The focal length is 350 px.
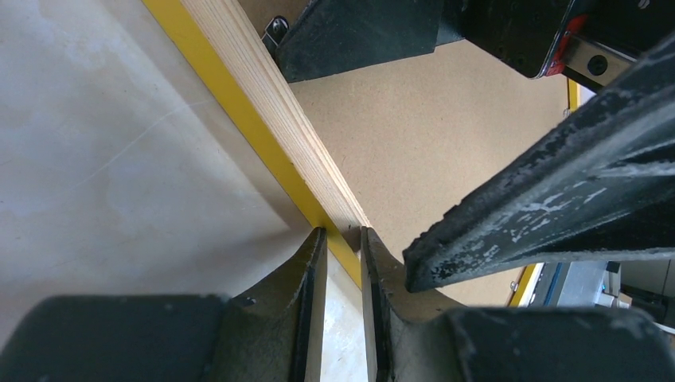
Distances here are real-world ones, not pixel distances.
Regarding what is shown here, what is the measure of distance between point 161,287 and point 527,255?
0.108 m

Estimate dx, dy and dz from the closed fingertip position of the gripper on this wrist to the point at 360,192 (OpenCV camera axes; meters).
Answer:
(0.009, -0.018, 0.016)

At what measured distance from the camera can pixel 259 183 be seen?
0.132 metres

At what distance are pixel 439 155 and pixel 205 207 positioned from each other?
0.459 feet

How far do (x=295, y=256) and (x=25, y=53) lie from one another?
8.6 centimetres

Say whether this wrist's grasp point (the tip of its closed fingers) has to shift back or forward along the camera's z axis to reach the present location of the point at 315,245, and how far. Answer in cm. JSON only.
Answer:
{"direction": "back", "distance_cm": 2.5}

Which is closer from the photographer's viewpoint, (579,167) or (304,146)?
(579,167)

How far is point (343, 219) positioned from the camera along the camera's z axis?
141mm

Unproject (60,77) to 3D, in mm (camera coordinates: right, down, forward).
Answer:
(-72, -29, 86)

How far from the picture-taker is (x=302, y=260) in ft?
0.348

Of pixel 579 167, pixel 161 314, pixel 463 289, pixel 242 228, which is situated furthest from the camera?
pixel 463 289

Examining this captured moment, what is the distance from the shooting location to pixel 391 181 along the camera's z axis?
0.585ft

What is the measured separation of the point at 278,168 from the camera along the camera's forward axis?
0.420 feet

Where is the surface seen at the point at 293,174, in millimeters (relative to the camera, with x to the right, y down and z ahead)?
(-18, -6, 126)

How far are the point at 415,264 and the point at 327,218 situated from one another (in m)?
0.068

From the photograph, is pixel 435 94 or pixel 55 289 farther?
pixel 435 94

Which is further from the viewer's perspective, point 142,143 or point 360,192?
point 360,192

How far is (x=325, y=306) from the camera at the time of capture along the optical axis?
170 mm

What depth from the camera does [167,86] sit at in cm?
10.4

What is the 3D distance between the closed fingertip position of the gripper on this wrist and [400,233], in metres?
0.054

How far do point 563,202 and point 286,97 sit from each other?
8.3cm

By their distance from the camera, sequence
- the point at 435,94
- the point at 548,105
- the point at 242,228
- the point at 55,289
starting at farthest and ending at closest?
1. the point at 548,105
2. the point at 435,94
3. the point at 242,228
4. the point at 55,289

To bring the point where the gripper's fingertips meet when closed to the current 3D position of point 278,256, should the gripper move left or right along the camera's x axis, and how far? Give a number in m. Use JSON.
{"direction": "left", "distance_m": 0.027}

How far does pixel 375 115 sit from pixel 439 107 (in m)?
0.056

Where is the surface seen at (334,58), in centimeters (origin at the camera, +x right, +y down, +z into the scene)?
(-0.3, -4.7, 12.2)

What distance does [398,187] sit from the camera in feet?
0.602

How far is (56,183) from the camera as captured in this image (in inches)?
3.51
